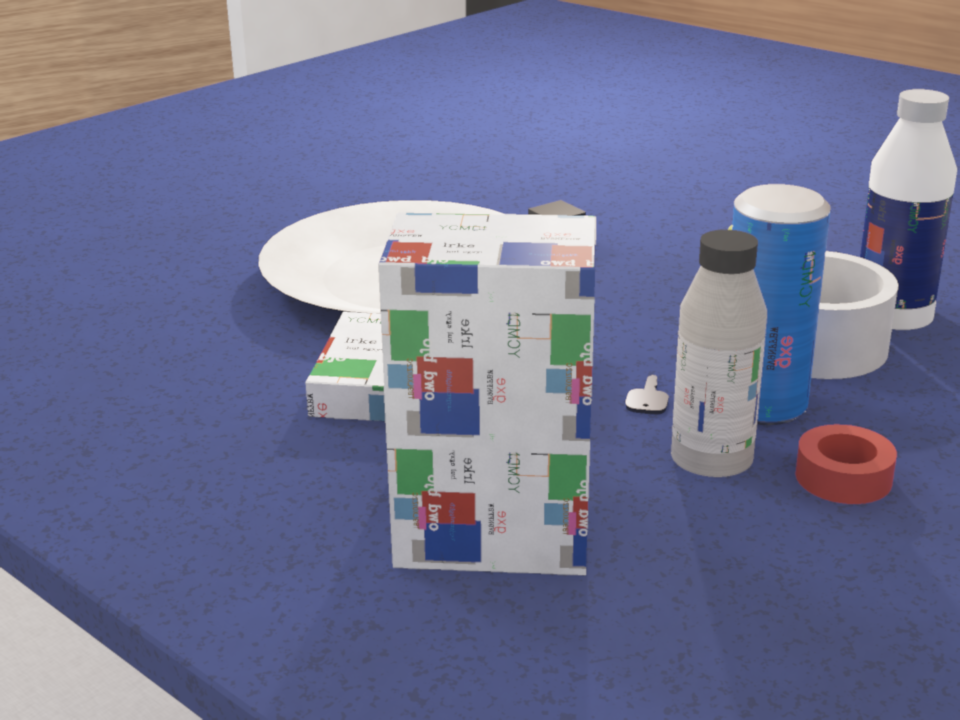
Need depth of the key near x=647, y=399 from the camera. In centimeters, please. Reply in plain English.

82 centimeters or so.

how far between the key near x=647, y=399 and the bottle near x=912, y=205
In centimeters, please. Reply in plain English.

They're about 22 centimeters apart.

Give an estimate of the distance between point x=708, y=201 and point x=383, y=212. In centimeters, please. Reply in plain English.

Roughly 27 centimeters in a straight line.

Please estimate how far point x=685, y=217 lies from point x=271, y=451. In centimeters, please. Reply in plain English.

About 46 centimeters, straight-line.

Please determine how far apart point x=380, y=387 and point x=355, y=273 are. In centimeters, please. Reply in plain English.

Close to 21 centimeters.

